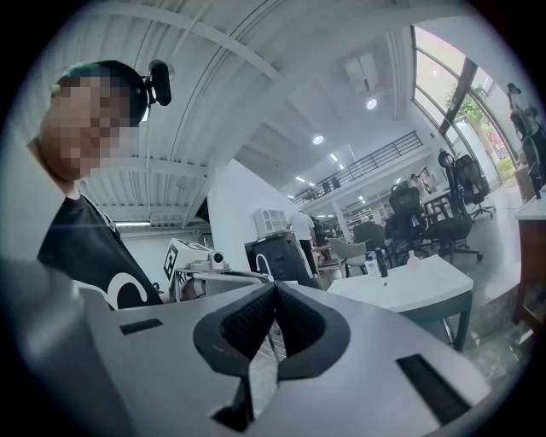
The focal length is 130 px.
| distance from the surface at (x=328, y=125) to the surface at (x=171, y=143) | 20.5 ft |
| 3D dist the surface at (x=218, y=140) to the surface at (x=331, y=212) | 20.3 ft |
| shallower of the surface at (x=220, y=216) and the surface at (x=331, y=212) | the surface at (x=220, y=216) |
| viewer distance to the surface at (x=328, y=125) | 16.3 ft |
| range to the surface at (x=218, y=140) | 5.6 ft |
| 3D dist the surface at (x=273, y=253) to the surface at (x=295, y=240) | 1.4 ft |
